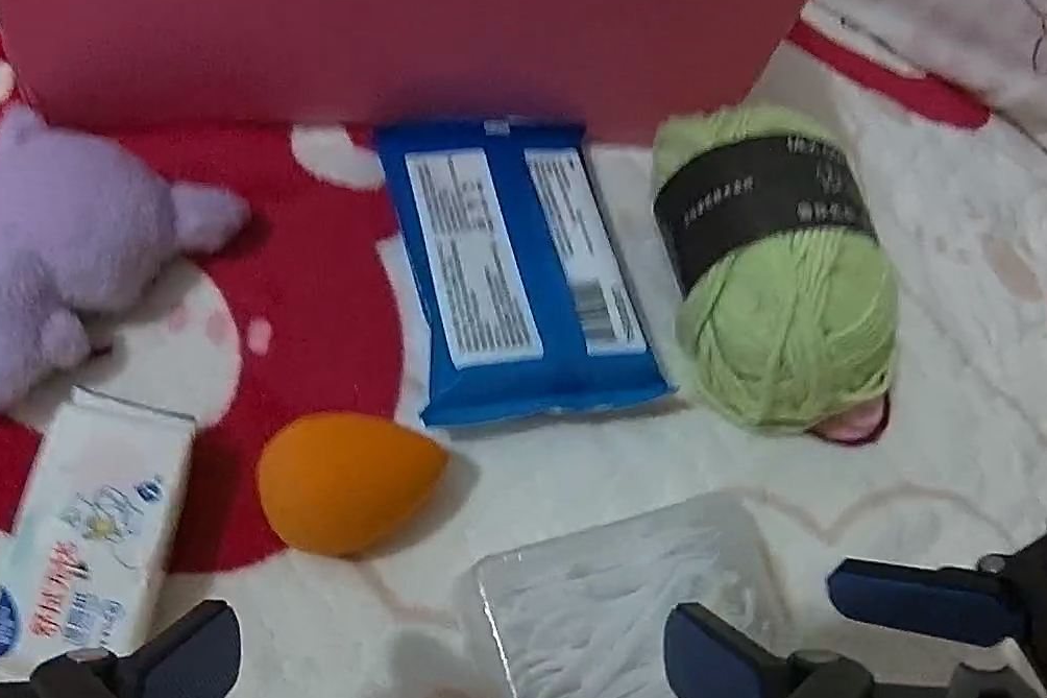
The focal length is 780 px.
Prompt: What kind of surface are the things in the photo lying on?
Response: They are lying on a soft white cloth with red patterns, like a blanket.

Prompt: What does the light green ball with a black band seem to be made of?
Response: Yarn

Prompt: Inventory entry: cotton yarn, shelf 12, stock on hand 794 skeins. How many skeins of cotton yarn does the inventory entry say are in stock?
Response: The entry says there are 794 skeins in stock.

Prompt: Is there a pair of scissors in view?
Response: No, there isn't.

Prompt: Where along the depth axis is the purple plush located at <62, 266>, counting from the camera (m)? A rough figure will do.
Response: 0.21 m

